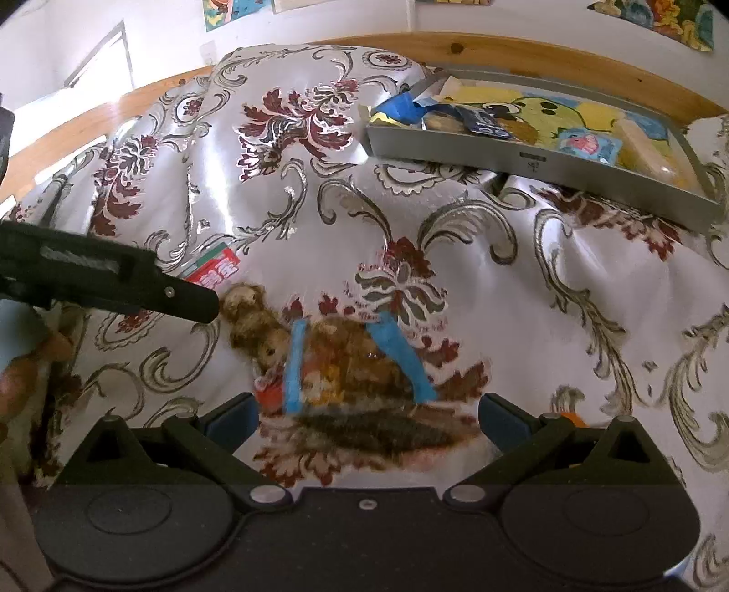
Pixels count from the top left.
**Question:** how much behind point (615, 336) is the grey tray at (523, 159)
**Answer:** It's 2.4 in farther away.

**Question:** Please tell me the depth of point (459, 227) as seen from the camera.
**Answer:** The depth is 8.3 in.

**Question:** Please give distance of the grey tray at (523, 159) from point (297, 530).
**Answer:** Around 11.7 in, point to point.

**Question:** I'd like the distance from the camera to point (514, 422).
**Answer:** Around 3.8 in.

